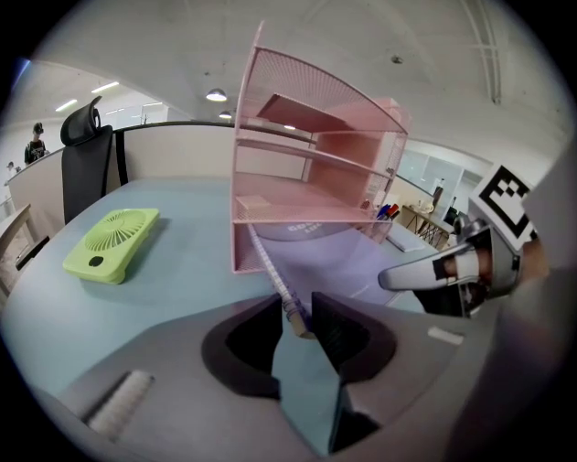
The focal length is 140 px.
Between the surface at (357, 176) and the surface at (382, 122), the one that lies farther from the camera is the surface at (357, 176).
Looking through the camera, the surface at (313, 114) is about 8 in away.
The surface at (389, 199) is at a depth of 36 in.
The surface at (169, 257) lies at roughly 6 in from the camera.
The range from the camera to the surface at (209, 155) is 21 in.
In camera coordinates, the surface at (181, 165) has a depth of 20 in.
